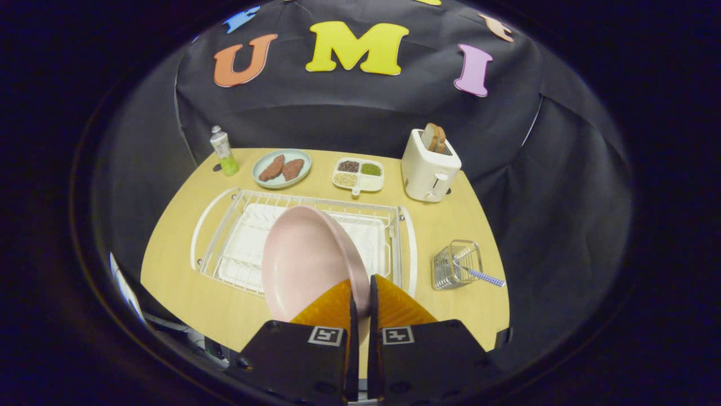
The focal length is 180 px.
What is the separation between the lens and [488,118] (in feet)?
1.89

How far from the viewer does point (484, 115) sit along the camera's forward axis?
57.2cm

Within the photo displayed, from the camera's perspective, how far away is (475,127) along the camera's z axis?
0.63 metres

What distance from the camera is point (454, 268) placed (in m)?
0.30

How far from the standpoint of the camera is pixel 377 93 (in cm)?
55.2

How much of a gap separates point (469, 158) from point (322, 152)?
0.70 meters

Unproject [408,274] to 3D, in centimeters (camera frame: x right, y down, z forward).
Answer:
(9.3, 16.9, 36.6)

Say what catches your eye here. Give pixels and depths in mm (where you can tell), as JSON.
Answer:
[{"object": "tabletop", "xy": [180, 282]}, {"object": "pale green plate", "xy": [281, 167], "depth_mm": 575}, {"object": "pink plate", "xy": [307, 259], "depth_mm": 210}, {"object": "small bottle", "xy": [223, 150], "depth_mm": 422}, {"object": "toaster", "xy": [429, 166], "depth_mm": 437}, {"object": "dish rack", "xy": [394, 237]}]

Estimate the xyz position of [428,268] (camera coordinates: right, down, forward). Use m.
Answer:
(0.146, 0.162, 0.380)

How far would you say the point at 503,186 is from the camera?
779mm

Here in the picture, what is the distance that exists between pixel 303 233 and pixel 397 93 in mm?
658

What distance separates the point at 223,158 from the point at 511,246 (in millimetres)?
1306

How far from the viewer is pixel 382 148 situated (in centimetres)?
75.3

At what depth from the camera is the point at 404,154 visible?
0.61 metres

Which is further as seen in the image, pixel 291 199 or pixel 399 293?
pixel 291 199

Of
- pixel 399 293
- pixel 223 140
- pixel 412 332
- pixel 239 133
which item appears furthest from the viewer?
pixel 239 133

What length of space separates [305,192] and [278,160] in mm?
221

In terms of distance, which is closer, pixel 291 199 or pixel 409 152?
pixel 291 199
